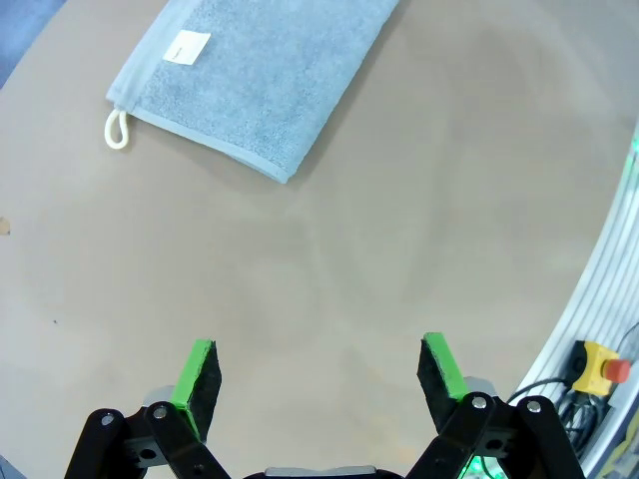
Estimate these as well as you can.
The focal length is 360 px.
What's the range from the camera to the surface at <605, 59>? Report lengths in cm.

Maybe 31.1 centimetres.

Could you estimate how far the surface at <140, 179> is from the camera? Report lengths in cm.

Around 25.9 centimetres.

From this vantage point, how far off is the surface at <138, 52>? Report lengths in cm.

Around 25.1 centimetres.

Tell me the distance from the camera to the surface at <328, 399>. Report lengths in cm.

28.8 centimetres from the camera.

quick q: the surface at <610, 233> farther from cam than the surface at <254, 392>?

Yes.

